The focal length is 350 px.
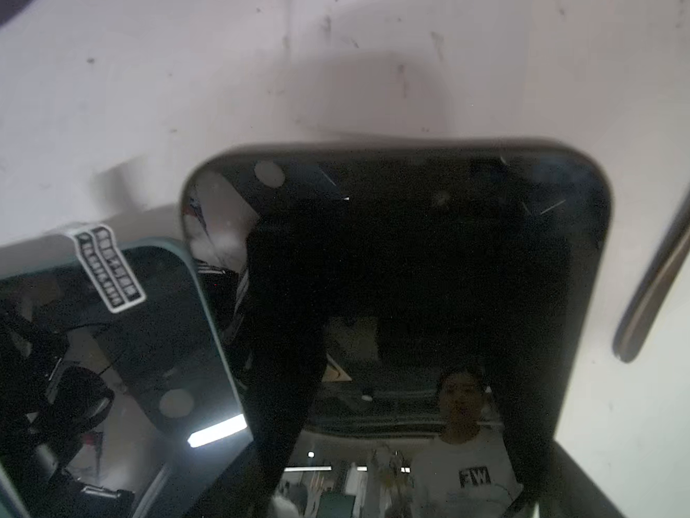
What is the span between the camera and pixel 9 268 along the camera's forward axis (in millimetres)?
120

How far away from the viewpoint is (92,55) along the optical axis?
0.108 meters

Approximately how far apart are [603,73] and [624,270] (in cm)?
6.2

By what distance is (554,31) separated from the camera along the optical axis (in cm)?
9.7

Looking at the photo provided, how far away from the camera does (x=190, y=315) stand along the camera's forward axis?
0.110 metres

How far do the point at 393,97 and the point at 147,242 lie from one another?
0.258ft

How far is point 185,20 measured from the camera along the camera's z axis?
104mm

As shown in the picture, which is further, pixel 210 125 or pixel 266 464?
pixel 210 125

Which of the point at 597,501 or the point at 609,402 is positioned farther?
the point at 609,402

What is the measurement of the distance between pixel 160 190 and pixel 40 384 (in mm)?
63

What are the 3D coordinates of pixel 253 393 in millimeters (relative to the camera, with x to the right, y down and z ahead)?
(-18, 27, 80)

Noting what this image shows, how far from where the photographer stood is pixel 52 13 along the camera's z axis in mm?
107

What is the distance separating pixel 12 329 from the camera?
0.376ft

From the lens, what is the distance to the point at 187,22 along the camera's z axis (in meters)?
0.104

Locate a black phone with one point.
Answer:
(448, 181)

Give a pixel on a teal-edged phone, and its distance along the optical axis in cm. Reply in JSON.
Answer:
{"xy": [69, 360], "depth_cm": 11.7}

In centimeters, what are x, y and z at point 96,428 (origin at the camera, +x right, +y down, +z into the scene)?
(-7.4, 4.8, 12.3)

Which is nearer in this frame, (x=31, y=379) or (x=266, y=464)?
(x=266, y=464)

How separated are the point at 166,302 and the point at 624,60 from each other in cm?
15.4
